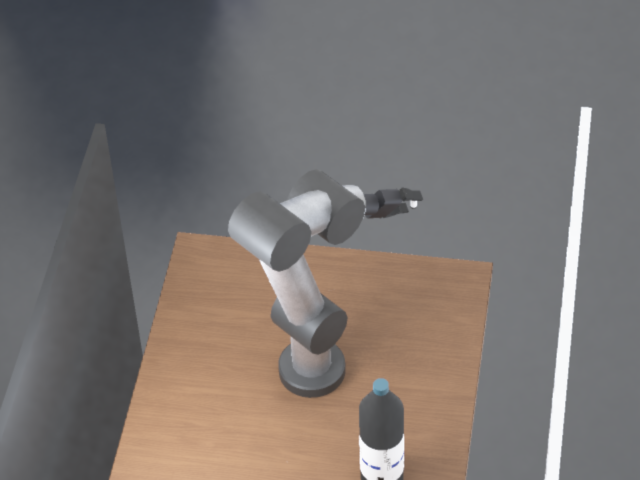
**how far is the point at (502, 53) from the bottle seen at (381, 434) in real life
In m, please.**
2.59 metres

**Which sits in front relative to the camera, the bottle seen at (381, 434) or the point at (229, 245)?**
the bottle seen at (381, 434)

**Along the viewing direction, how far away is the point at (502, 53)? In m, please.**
6.02 metres

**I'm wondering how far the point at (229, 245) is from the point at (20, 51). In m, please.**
2.06 metres

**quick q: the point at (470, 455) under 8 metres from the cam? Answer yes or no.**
yes

